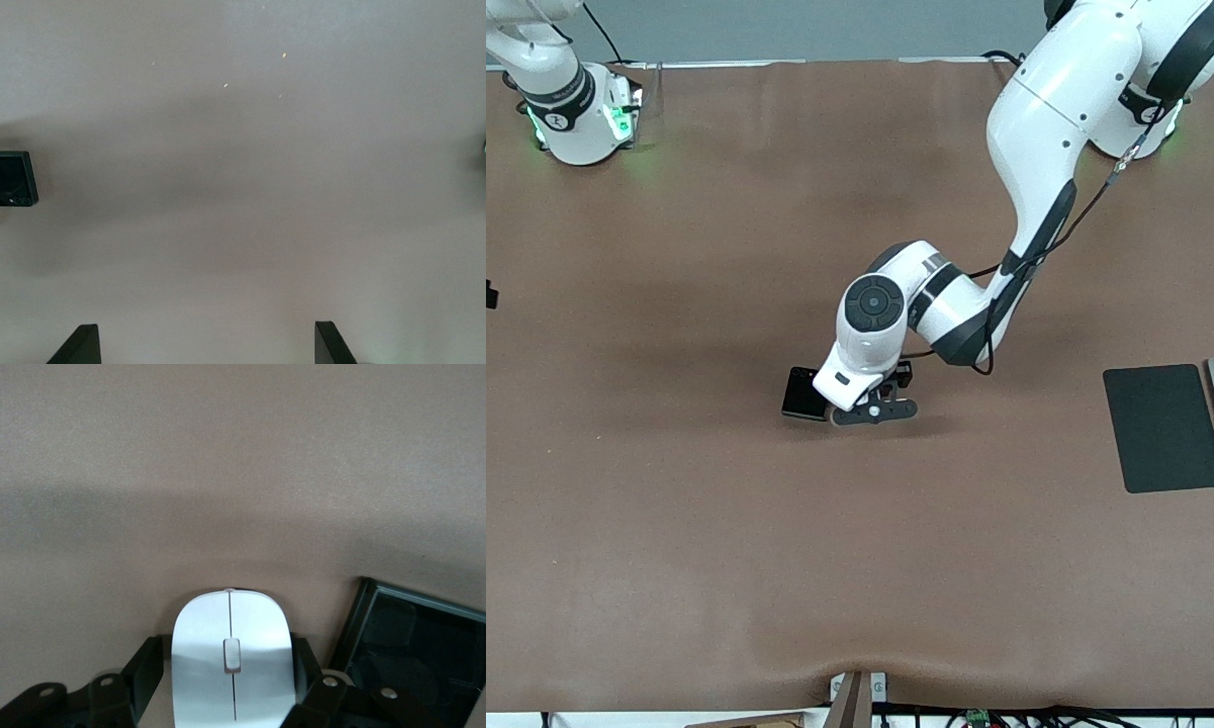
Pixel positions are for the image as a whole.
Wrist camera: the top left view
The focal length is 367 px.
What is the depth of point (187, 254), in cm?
57.6
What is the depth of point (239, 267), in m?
0.578
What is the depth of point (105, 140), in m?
0.516
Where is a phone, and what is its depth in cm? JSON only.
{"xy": [8, 178], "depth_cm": 53.6}
